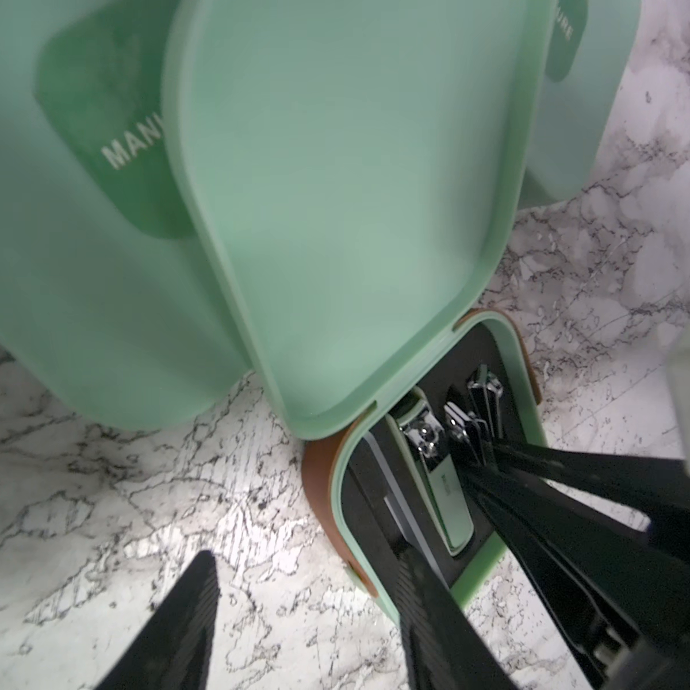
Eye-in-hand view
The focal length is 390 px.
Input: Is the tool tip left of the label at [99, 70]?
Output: nope
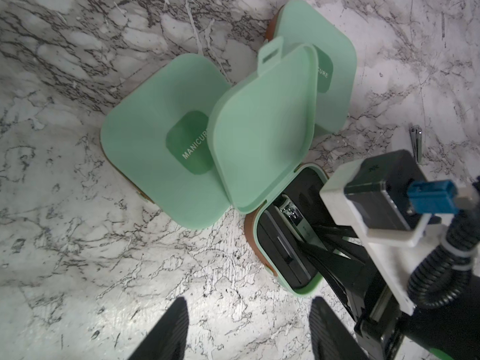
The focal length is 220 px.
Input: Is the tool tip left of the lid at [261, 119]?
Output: yep
